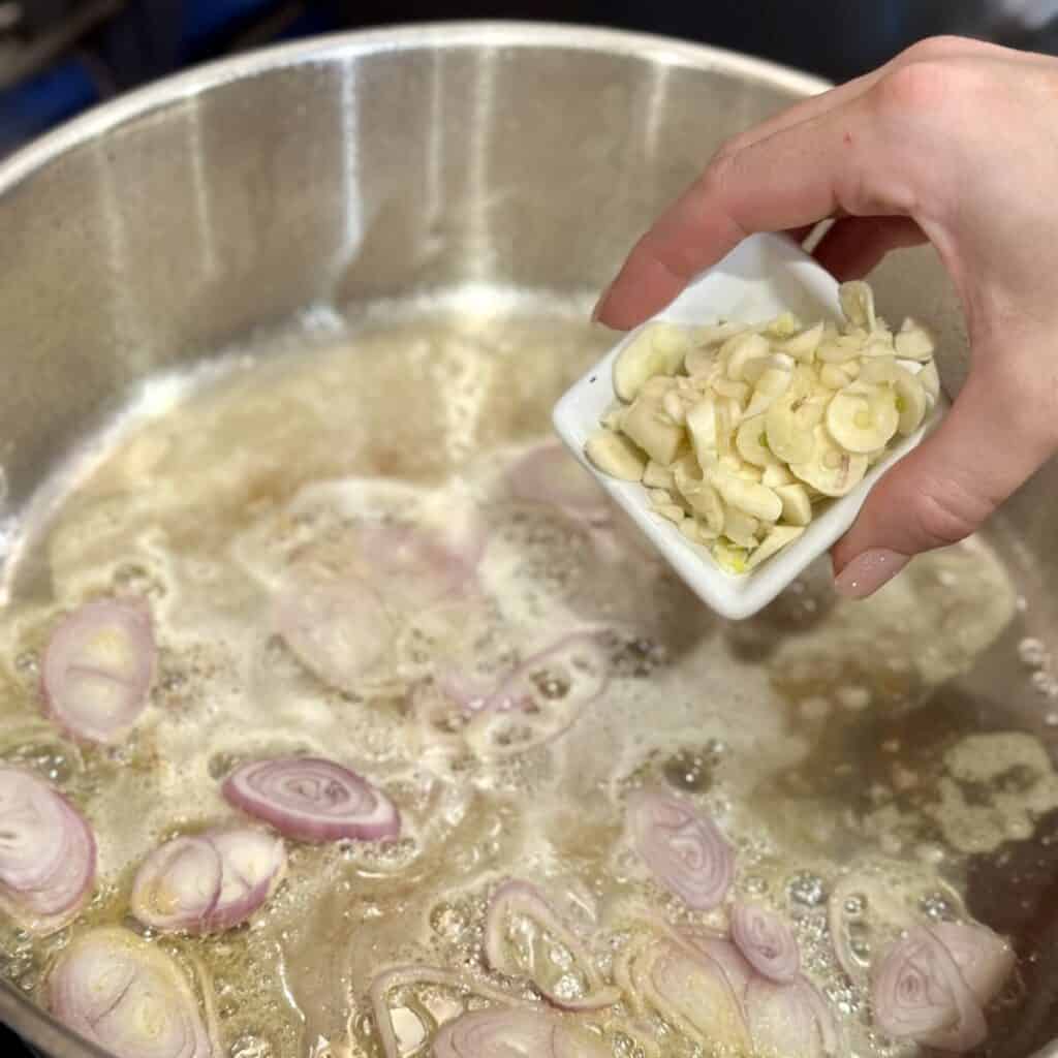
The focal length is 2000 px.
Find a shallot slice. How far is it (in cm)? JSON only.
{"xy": [311, 799], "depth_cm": 47.6}
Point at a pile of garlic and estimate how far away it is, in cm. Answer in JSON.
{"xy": [763, 419], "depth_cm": 43.6}
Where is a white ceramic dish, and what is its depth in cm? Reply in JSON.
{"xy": [749, 302], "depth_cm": 47.7}
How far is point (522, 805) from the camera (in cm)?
48.6
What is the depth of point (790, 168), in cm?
43.7
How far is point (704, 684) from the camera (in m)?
0.511
